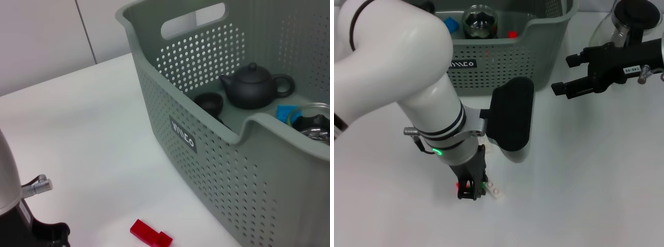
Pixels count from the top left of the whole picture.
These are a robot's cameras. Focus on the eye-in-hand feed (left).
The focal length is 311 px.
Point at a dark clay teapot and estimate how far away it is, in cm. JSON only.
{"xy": [252, 85], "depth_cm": 48.4}
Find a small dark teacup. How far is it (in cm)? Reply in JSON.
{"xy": [209, 103], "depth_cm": 51.0}
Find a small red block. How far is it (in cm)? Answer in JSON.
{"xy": [151, 234], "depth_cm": 35.3}
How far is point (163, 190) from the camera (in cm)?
41.0
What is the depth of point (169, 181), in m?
0.42
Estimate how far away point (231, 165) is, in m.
0.26
